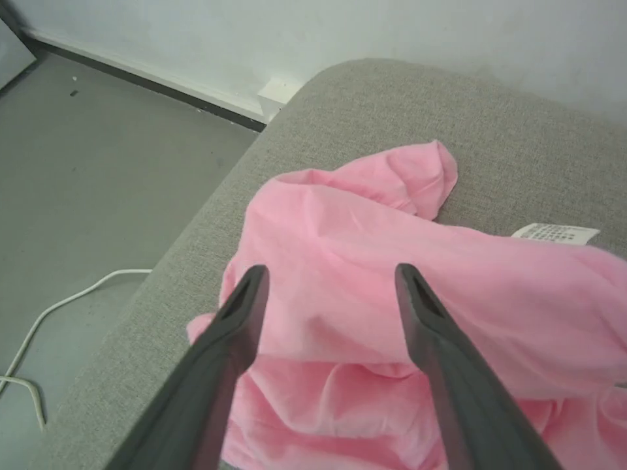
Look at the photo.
### What's the range from the camera to the spot at 535,152?
(1) 0.260 m
(2) 0.411 m
(3) 0.649 m
1

### How much more distant from the viewpoint is the spot at 363,26 than the spot at 573,220?
(1) 0.547 m
(2) 0.348 m
(3) 0.221 m
3

### From the viewpoint of this shot, is the spot at 106,115 under 0.68 m away?
(1) Yes
(2) No
2

